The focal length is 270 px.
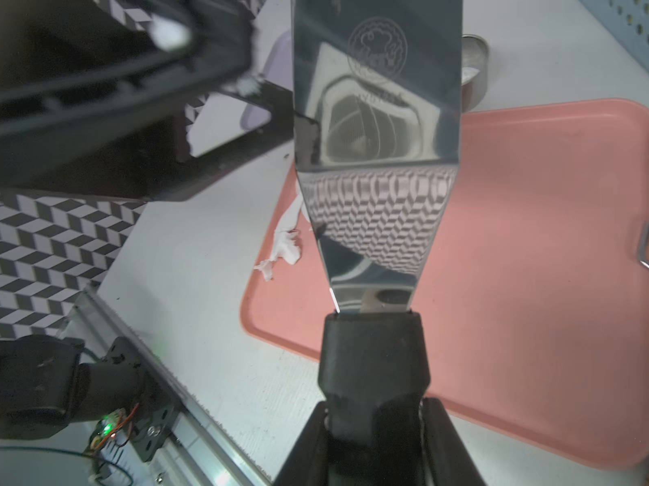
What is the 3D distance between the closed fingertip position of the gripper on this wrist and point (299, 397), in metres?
0.205

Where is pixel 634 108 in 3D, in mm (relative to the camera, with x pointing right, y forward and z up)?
(247, 192, 101)

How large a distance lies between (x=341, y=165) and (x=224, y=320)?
1.115 feet

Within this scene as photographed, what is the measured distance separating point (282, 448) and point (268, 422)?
0.089 feet

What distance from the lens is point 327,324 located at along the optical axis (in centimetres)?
8.5

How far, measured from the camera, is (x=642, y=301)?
0.523ft

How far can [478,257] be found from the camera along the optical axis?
0.225 m

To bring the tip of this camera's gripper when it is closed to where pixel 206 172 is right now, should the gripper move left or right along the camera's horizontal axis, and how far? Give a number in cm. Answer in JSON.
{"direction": "left", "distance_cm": 6.5}

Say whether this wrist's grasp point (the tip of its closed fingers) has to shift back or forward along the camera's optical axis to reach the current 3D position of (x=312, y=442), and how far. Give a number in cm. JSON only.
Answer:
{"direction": "back", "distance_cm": 2.0}

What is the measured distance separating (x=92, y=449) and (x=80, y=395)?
0.103 m

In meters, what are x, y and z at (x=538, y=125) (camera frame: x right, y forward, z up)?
(0.203, 0.239, 0.104)

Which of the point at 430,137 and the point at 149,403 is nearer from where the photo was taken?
the point at 430,137

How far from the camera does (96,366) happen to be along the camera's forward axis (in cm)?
36.7

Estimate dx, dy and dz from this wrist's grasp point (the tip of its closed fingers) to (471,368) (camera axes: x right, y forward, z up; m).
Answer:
(0.099, 0.106, -0.037)

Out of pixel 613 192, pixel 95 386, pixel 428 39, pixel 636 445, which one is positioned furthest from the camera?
pixel 95 386

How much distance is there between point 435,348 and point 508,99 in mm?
250

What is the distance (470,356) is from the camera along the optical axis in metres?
0.201

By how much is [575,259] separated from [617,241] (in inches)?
1.18

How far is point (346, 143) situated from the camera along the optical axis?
64 mm

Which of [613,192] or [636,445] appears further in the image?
[613,192]

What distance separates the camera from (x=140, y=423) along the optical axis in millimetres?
365

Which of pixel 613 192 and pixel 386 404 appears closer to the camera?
pixel 386 404

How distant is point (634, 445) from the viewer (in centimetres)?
14.0

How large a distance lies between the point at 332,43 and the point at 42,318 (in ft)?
2.466

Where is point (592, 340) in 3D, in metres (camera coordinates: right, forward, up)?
(0.186, 0.167, -0.063)

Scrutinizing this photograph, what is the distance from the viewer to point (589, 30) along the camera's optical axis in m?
0.251

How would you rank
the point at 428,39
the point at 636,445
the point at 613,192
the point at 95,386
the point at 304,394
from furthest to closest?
the point at 95,386, the point at 304,394, the point at 613,192, the point at 636,445, the point at 428,39
